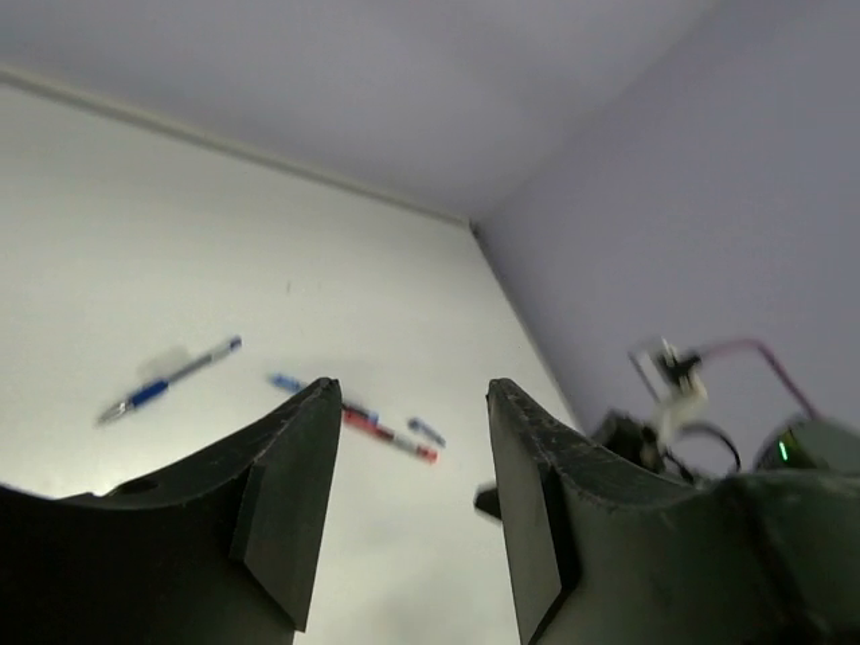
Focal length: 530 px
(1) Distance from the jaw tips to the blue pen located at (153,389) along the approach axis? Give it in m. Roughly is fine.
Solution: 0.13
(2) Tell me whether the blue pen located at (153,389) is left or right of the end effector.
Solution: left
